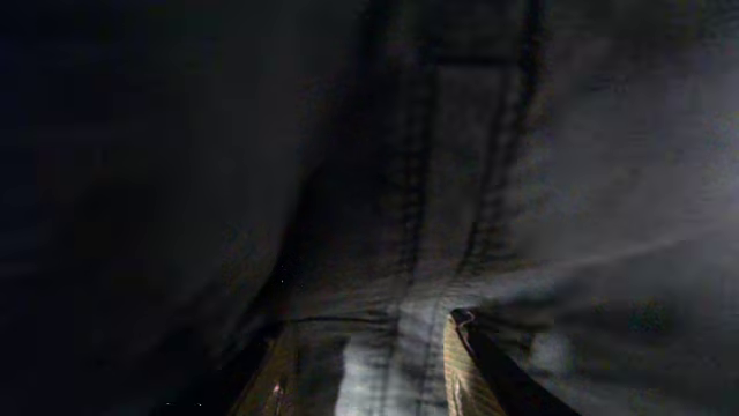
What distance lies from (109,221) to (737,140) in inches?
6.56

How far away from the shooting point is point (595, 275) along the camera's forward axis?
0.373ft

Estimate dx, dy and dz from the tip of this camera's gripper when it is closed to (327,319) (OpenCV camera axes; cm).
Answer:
(-1.3, 0.3, 3.0)

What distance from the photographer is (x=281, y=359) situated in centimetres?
8.3

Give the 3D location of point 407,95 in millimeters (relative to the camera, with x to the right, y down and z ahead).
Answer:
(11, -29, 99)

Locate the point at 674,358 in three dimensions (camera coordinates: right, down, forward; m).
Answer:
(0.091, 0.045, 0.110)

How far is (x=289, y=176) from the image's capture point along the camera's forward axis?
0.354 ft

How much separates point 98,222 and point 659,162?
0.153 m

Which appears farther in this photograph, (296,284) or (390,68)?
(296,284)

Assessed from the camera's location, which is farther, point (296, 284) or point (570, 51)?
point (296, 284)

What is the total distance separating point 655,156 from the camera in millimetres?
103

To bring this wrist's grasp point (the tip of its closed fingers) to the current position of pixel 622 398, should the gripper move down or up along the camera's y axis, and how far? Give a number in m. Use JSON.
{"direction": "down", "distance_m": 0.025}

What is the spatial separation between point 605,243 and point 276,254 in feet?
0.327

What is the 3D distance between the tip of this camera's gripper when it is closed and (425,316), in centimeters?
3.5

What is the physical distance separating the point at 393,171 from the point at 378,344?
6.2 cm

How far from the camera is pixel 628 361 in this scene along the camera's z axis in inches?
4.48

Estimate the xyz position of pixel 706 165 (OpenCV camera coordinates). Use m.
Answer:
(0.092, -0.011, 0.100)

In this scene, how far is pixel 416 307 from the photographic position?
0.402 ft

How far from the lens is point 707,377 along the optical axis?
107 mm

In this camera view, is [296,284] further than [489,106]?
Yes

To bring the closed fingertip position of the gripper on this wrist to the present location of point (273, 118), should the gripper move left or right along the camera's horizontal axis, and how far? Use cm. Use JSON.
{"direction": "left", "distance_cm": 2.5}

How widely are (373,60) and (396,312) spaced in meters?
0.078

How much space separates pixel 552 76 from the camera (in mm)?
98

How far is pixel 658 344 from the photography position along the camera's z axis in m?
0.111
